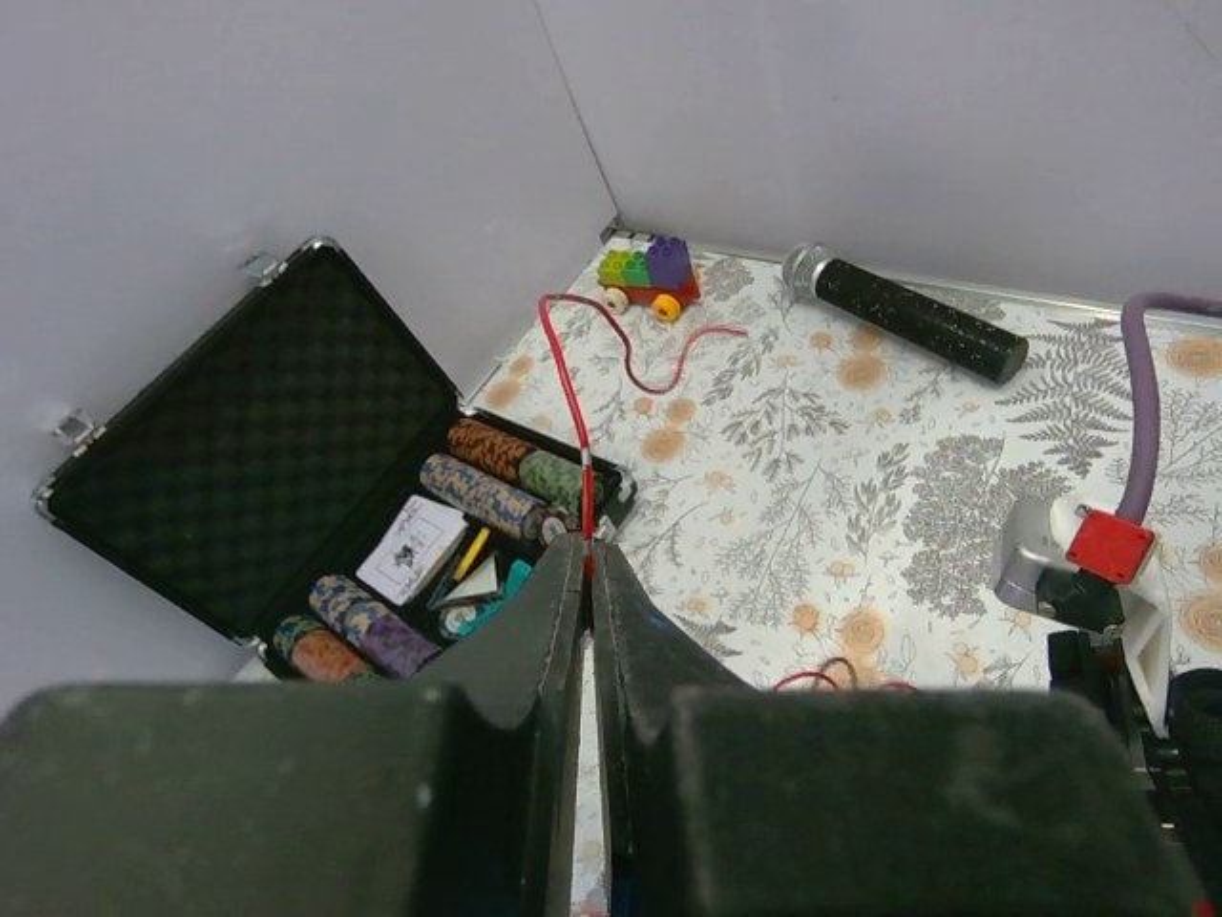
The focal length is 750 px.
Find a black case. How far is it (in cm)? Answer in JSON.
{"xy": [252, 476], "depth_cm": 62.3}
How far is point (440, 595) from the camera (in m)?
0.620
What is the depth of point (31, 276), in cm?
50.1
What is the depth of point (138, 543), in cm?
57.0
